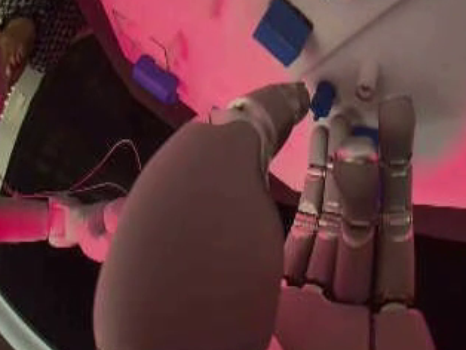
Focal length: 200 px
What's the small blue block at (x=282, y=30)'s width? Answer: Close to 2.0 cm.
